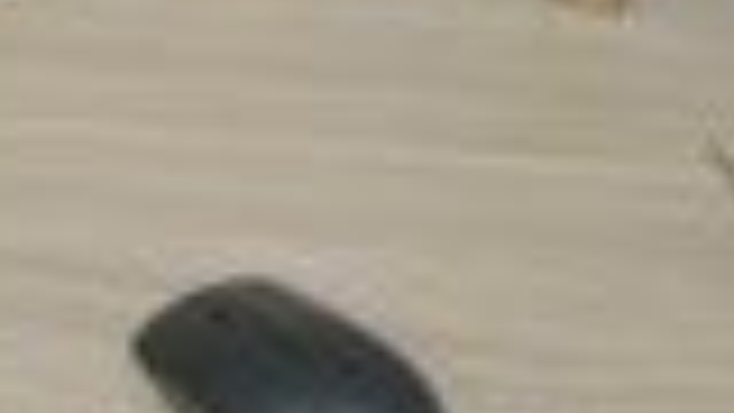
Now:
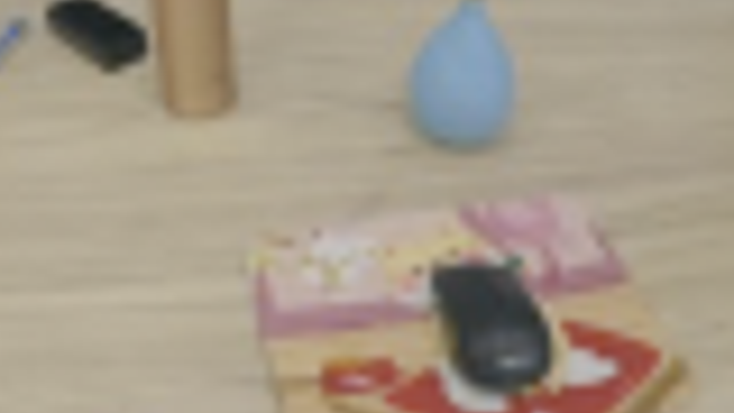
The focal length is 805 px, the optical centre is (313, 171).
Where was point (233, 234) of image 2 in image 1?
[686, 123]
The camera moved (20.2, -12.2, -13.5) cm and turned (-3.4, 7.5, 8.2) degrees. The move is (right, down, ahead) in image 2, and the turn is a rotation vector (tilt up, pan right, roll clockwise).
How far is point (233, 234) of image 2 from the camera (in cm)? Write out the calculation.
Match in image 1: (686, 123)
Lens distortion: too large to triangulate
Depth ≈ 57.1 cm
